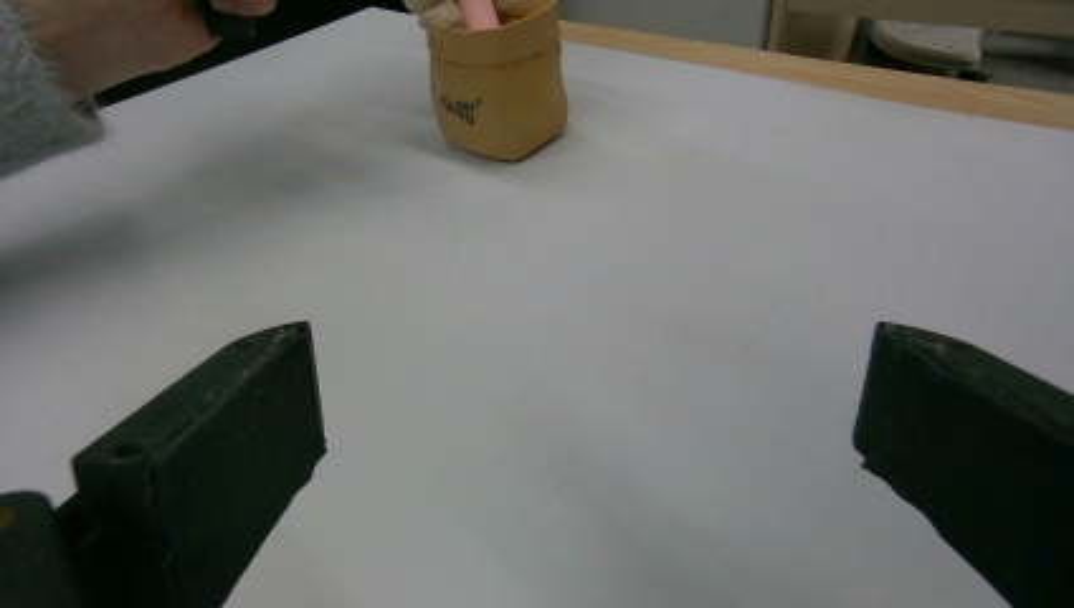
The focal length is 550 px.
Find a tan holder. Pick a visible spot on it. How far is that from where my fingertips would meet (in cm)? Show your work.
Where the fingertips would meet: at (579, 335), depth: about 11.2 cm
Tan holder: at (497, 72), depth: about 29.3 cm
Ahead = object depth - fingertip depth = 29.3 - 11.2 = 18.1 cm
Right of the fingertips: about -2.9 cm
Down from the fingertips: about -13.0 cm
Total distance = sqrt(ahead^2 + right^2 + down^2) = sqrt(18.1^2 + (-2.9)^2 + (-13.0)^2) = 22.5 cm
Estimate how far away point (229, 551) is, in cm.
6.7
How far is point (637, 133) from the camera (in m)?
0.337
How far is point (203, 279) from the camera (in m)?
0.283
